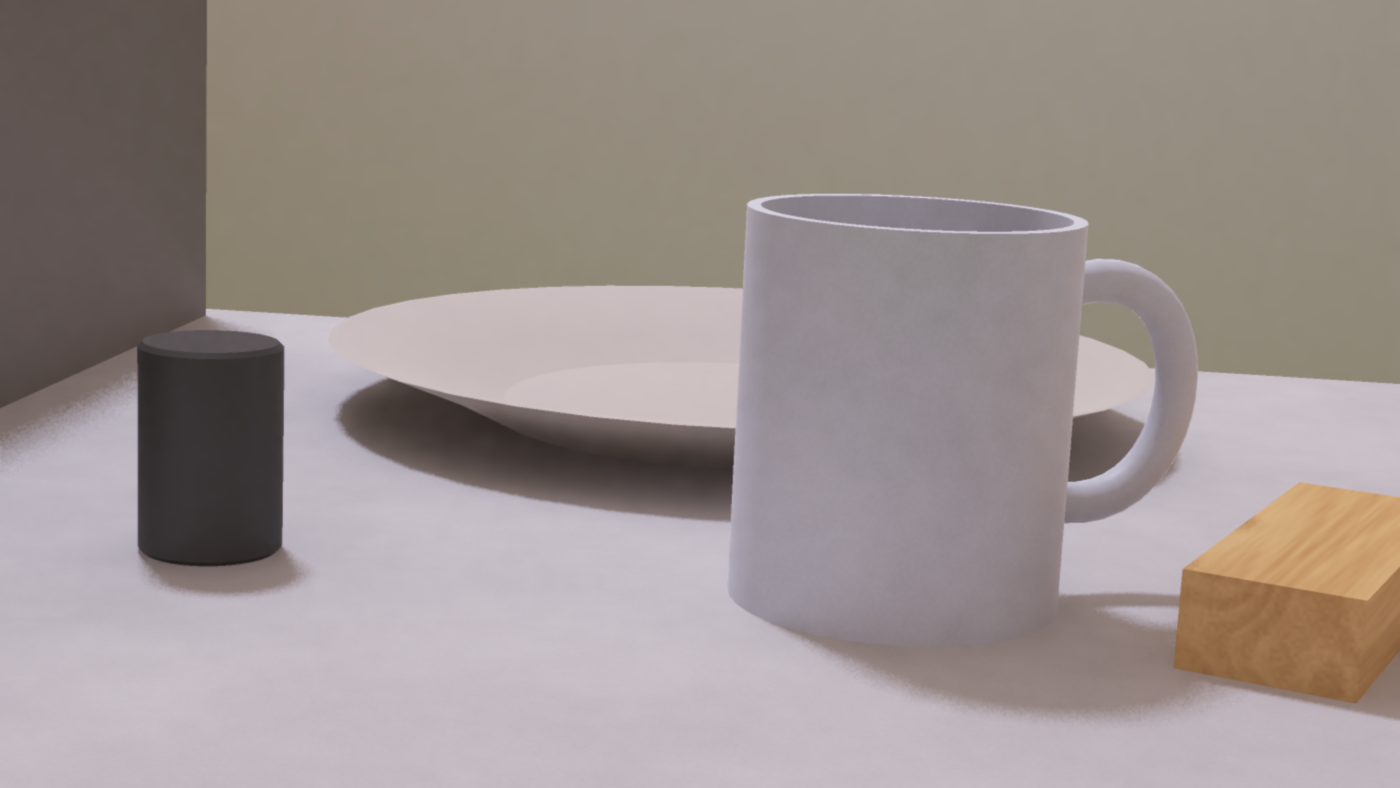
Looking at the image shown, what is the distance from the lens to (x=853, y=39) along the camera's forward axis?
3222 millimetres

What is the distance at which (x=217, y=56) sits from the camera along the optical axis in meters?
3.545

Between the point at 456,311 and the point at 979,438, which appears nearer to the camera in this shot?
the point at 979,438

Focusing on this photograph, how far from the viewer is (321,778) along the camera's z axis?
0.375m

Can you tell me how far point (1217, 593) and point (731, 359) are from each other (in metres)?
0.343

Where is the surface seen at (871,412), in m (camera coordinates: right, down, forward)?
(0.036, 0.004, 0.458)

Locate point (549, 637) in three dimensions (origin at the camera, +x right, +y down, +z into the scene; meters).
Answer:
(-0.032, 0.052, 0.460)

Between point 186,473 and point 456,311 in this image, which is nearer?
point 186,473

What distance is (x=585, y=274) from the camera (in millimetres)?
3413

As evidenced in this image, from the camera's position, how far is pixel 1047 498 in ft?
1.559

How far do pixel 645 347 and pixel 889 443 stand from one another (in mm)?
328

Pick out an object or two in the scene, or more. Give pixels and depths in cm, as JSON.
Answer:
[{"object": "mug", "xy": [926, 414], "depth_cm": 45.6}, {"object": "block", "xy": [1298, 595], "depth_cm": 44.4}]

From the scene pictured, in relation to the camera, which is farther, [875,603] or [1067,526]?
[1067,526]

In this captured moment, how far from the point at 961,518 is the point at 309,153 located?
316.7 cm

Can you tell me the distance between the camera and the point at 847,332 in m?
0.457

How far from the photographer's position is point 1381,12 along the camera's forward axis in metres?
2.993

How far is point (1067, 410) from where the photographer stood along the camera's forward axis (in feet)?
1.570

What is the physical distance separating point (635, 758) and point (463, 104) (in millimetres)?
3103
